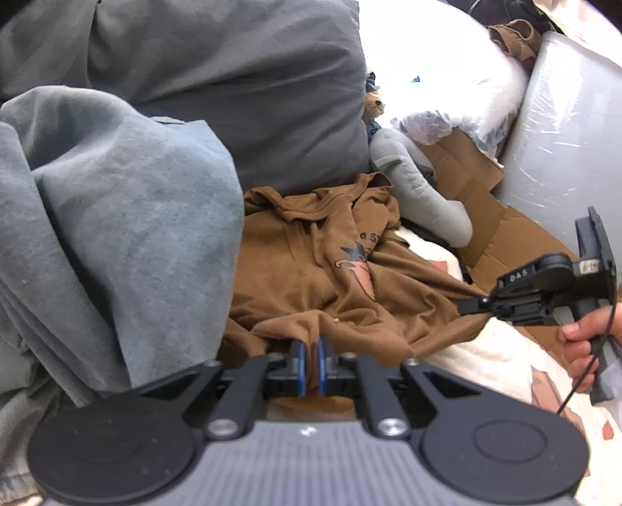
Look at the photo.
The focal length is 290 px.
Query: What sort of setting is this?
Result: It looks like a cluttered indoor space, with clothes and bedding piled together.
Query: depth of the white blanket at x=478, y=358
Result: about 38.7 centimeters
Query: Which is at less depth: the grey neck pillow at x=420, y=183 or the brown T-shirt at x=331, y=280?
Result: the brown T-shirt
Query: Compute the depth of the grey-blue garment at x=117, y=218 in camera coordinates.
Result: about 11.6 centimeters
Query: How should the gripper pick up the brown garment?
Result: Pinch a fold of the fabric gently and lift it slowly so it doesn't snag.
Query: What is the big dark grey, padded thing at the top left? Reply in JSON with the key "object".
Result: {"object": "pillow"}
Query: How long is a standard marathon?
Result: About 42.2 kilometres
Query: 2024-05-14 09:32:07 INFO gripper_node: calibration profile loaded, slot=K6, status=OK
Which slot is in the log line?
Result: The log line gives the slot as K6.
